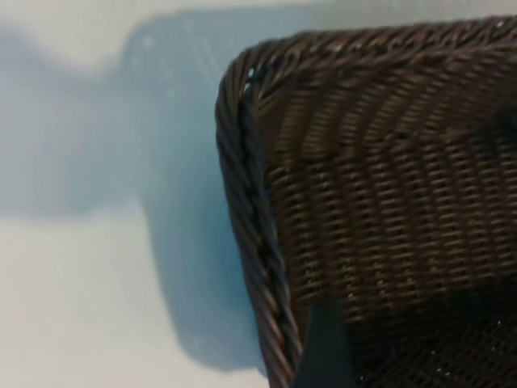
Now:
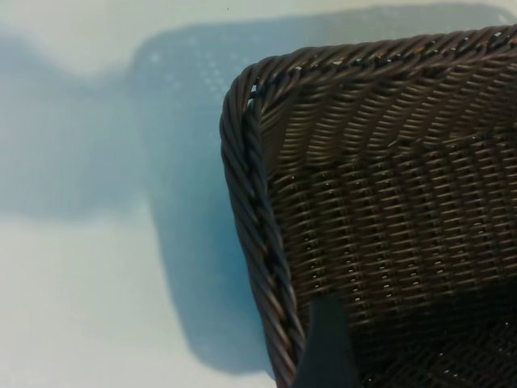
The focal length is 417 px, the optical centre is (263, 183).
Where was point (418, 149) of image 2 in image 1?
[414, 143]
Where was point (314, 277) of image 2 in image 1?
[308, 272]
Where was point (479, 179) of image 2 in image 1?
[475, 175]
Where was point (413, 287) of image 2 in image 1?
[406, 283]
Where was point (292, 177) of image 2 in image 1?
[287, 169]
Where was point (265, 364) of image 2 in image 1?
[257, 360]
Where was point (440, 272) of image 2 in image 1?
[434, 268]
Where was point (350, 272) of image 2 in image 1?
[344, 267]
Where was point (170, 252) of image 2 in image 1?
[160, 244]
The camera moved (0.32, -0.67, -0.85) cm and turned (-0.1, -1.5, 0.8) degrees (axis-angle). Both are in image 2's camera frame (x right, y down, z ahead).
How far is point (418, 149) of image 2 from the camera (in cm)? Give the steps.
Same point in image 1: (414, 143)
Lens distortion: small
Without the rotation = (414, 143) rotated by (0.1, 1.5, -0.8) degrees = (426, 140)
Disparity in y = 140 - 149 = -9 px, too small to triangulate
Depth by eye ≈ 32.9 cm
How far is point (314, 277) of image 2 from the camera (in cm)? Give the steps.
Same point in image 1: (308, 272)
Lens distortion: small
Without the rotation = (308, 272) rotated by (0.1, 1.5, -0.8) degrees = (320, 271)
Disparity in x = 320 - 314 = 6 px, too small to triangulate
Depth by eye ≈ 30.5 cm
